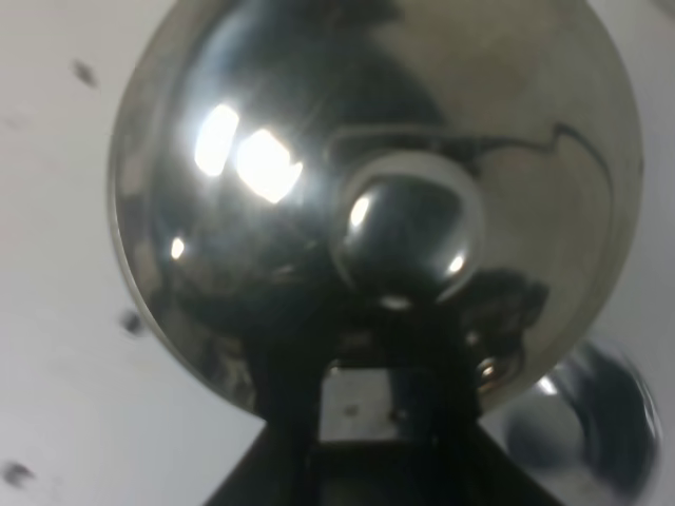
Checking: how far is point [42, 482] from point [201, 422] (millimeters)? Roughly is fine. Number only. 64
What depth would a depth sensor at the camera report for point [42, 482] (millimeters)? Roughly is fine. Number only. 251
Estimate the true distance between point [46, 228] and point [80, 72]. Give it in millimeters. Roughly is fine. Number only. 66
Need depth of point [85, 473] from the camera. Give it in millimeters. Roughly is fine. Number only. 254
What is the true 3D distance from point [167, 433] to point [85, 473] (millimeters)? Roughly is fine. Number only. 34
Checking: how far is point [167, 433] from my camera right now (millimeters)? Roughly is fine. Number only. 258
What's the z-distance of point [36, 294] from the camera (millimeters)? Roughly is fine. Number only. 257
